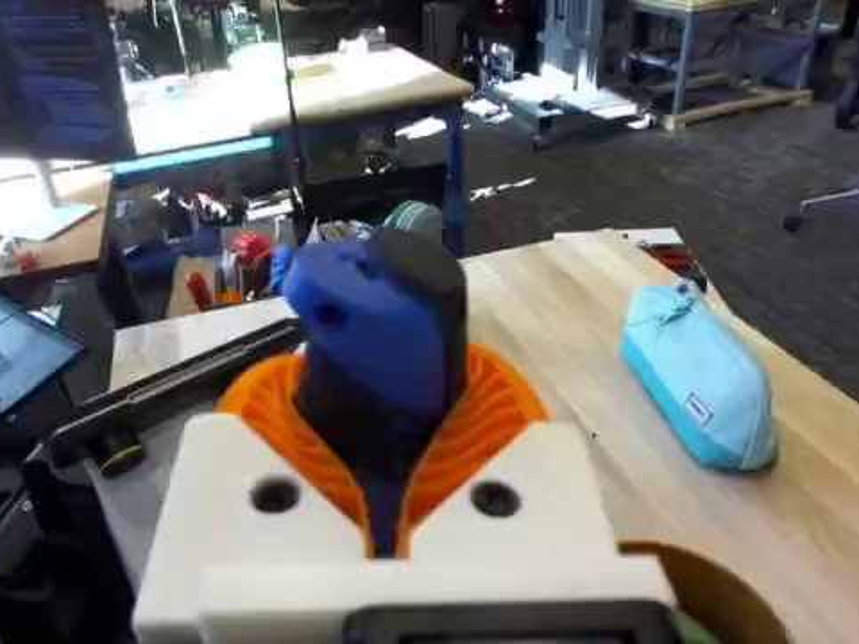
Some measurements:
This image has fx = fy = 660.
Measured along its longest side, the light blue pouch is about 0.231 meters.
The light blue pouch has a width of 0.106 meters.
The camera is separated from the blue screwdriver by 0.139 meters.
